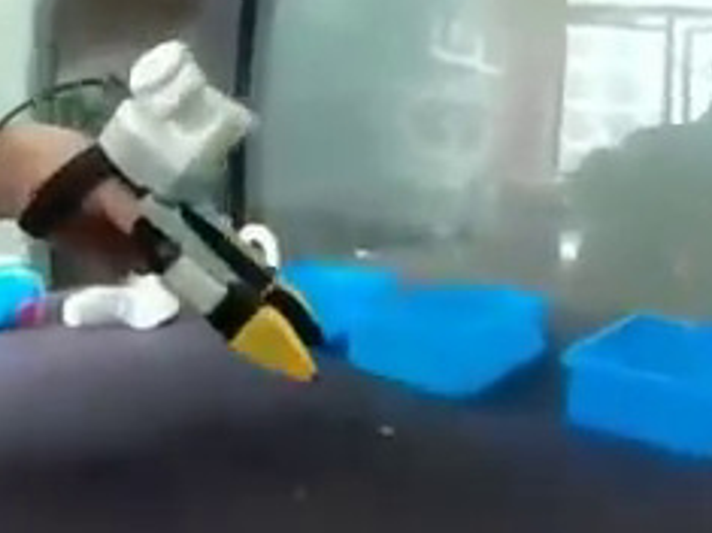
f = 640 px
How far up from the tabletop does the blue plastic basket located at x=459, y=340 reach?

It's 50 mm tall.

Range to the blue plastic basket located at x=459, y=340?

458 mm.

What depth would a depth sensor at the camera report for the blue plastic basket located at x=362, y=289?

I'd estimate 615 mm.

